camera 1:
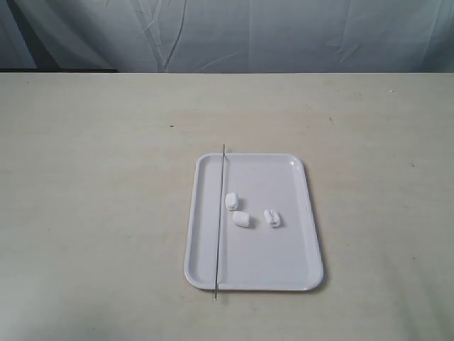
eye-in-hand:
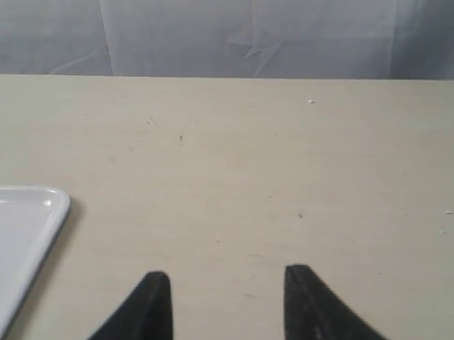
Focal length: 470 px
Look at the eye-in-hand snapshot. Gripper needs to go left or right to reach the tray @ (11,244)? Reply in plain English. left
